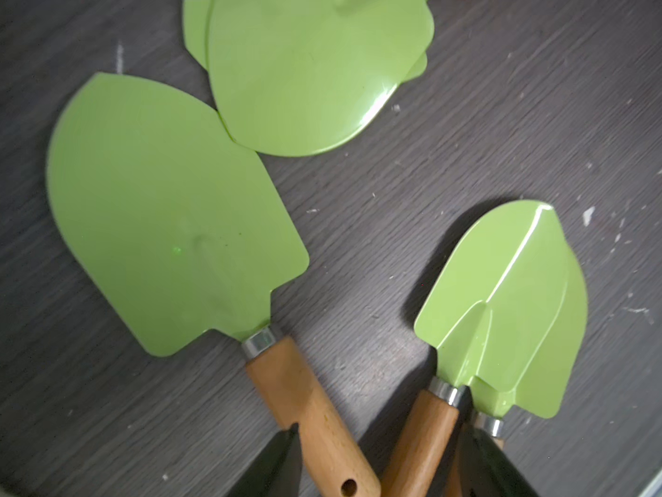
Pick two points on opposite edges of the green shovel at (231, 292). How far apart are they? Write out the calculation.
True size ~ 18.3 cm
Endpoints: (79, 91), (379, 488)
Size in pixels = sqrt((379 - 79)**2 + (488 - 91)**2) = 498 px
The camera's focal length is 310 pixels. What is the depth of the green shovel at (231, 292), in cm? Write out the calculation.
Distance from the camera = focal length * true size / size in pixels = 310 * 18.3 / 498 = 11.4 cm
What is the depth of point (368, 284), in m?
0.154
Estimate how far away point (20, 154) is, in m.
0.114
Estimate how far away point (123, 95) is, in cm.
11.4
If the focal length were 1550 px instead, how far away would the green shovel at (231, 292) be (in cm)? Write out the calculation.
Distance from the camera = focal length * true size / size in pixels = 1550 * 18.3 / 498 = 57.0 cm
